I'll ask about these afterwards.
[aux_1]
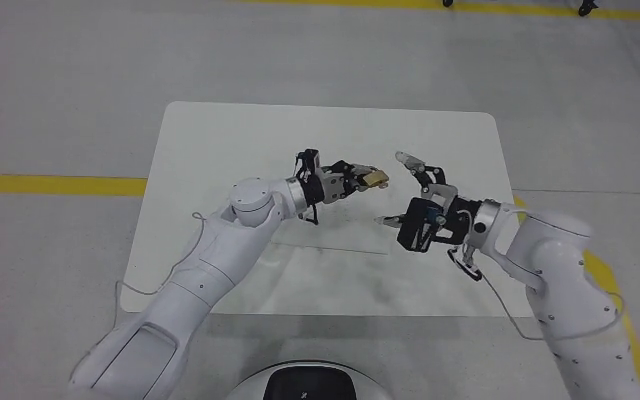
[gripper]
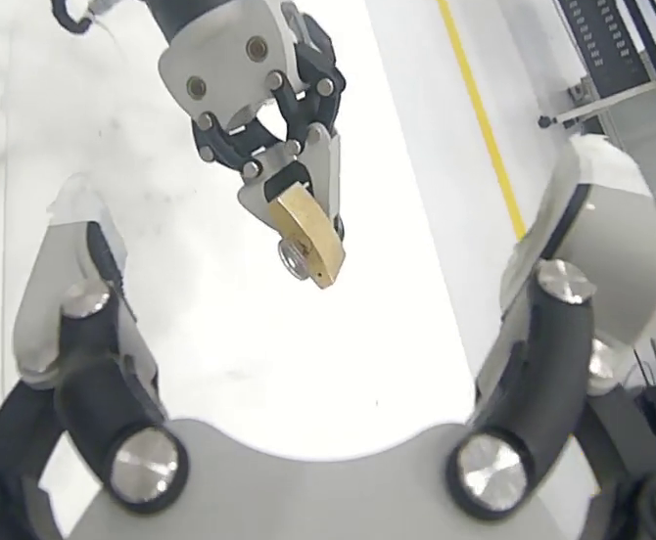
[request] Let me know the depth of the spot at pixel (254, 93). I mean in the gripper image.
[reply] about 20.7 centimetres
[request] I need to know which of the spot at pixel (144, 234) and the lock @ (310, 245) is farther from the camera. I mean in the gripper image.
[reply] the spot at pixel (144, 234)
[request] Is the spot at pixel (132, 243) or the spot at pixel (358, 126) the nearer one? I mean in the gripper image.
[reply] the spot at pixel (132, 243)
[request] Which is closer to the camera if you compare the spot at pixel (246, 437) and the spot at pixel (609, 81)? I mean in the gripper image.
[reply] the spot at pixel (246, 437)
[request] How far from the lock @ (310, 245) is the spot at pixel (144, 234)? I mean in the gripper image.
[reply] about 19.5 centimetres
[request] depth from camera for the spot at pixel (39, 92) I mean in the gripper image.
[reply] about 31.5 centimetres
